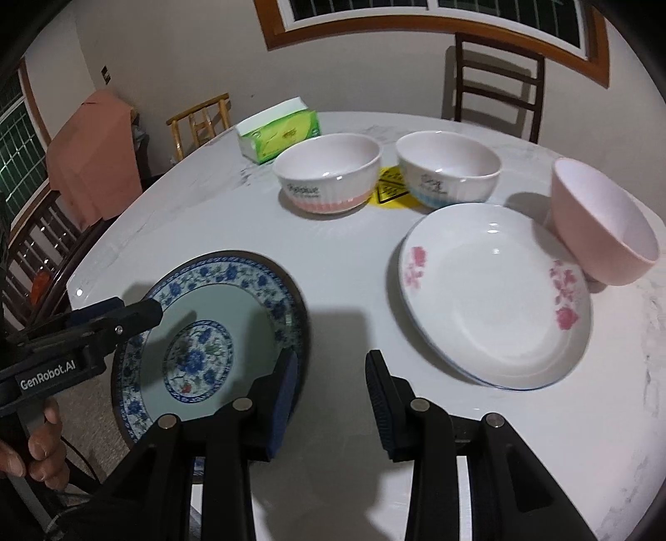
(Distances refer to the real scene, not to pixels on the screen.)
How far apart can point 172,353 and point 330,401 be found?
5.49 inches

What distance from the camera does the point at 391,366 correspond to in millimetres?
164

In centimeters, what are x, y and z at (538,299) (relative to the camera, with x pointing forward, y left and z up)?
(16.2, -17.6, -1.0)

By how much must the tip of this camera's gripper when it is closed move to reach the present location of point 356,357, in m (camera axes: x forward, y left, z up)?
(0.044, -0.018, -0.012)

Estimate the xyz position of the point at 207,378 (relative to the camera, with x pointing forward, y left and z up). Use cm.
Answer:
(16.9, 9.2, -6.9)

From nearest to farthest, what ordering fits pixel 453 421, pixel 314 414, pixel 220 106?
pixel 453 421 → pixel 314 414 → pixel 220 106

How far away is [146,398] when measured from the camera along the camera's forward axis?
0.159 m

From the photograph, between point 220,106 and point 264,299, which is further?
point 220,106

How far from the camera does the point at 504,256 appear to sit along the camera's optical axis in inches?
7.57

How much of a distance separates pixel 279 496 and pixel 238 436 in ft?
0.357

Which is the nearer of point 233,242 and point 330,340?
point 330,340

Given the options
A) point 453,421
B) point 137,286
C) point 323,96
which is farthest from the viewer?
point 323,96

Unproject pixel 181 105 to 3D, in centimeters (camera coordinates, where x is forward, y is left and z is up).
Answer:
(120.6, 101.5, 125.1)

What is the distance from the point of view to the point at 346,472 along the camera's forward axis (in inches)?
5.00

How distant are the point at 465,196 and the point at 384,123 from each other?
33.9cm

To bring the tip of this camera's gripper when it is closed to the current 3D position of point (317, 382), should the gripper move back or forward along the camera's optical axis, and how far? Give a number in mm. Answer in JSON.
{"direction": "forward", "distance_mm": 38}

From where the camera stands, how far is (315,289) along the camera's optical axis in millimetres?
214

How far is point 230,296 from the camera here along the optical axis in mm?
210

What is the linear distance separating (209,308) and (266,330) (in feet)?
0.220

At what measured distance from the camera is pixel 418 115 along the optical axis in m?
0.865

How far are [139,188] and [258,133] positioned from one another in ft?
6.513

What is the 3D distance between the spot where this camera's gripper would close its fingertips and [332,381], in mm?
45

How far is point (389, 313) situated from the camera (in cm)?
18.9

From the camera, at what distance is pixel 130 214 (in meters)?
0.436

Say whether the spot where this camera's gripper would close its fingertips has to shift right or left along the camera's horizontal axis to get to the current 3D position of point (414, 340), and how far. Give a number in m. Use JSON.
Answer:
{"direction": "right", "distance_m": 0.059}

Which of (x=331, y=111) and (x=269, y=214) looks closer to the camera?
(x=269, y=214)

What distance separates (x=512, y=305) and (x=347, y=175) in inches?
6.95
